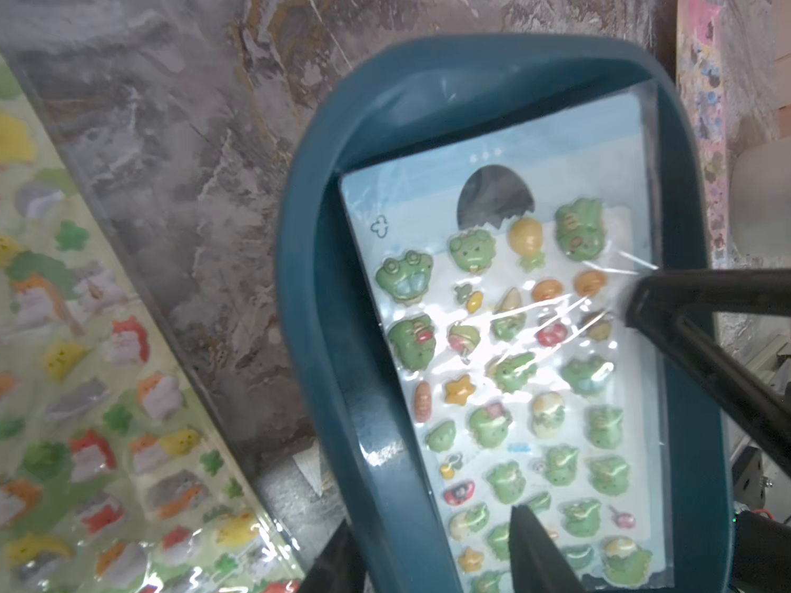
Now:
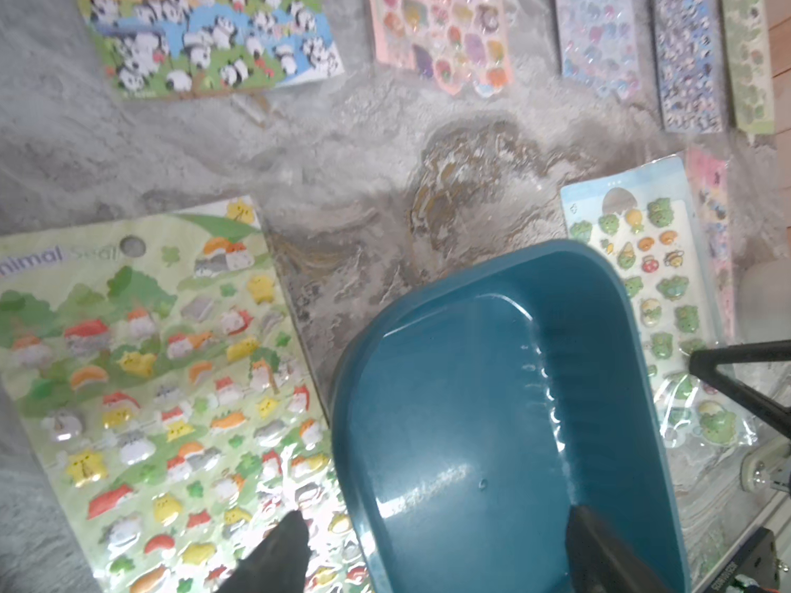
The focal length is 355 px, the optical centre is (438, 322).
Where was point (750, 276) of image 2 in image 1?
[742, 164]
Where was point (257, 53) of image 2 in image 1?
out of view
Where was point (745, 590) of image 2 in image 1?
[738, 518]
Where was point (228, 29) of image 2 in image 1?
out of view
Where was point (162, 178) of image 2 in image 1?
out of view
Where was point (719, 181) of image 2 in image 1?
[712, 35]
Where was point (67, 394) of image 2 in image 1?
out of view
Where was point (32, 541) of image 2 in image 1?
out of view
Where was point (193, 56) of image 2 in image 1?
out of view
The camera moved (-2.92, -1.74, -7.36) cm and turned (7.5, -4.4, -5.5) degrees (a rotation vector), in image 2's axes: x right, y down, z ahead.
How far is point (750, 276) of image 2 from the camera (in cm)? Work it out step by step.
Match in image 1: (742, 164)
Lens distortion: small, but non-square pixels can throw off triangulation
Depth by eye ≈ 37.6 cm
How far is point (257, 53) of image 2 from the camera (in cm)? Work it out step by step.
Match in image 1: out of view, so can't triangulate
Depth by eye ≈ 16.2 cm
